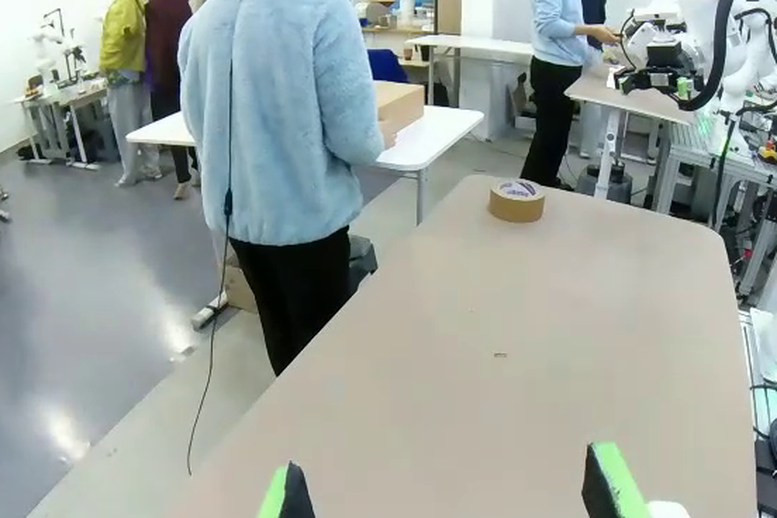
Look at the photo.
The vector from the tape roll located at <517, 200> to the box located at <401, 102> has a length of 635 mm.
The real width of the tape roll located at <517, 200> is roughly 103 mm.
In this photo, of the box located at <401, 102> and the tape roll located at <517, 200>, the one closer to the camera is the tape roll.
